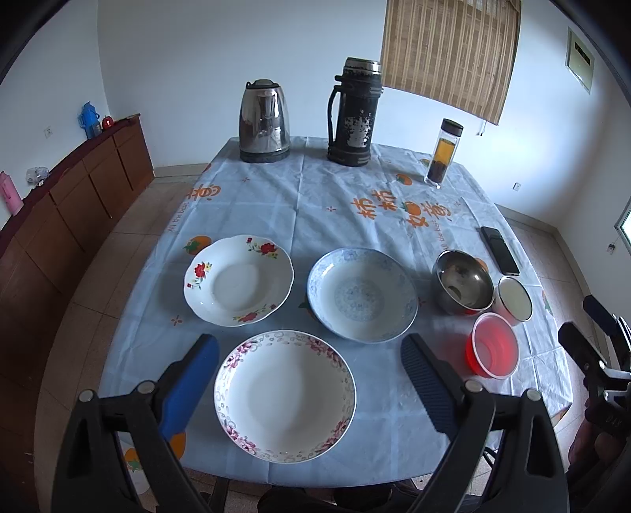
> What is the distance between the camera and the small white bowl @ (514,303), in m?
0.378 m.
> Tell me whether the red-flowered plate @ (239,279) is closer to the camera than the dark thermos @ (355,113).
Yes.
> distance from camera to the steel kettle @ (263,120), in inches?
22.5 in.
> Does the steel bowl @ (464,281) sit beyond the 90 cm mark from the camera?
No.
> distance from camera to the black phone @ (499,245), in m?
0.495 m.
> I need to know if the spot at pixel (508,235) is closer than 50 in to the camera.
Yes.
